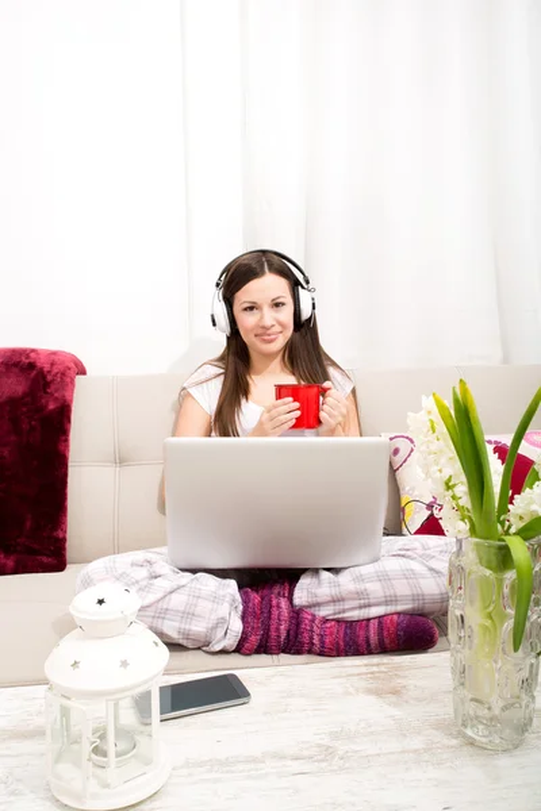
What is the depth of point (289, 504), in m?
1.18
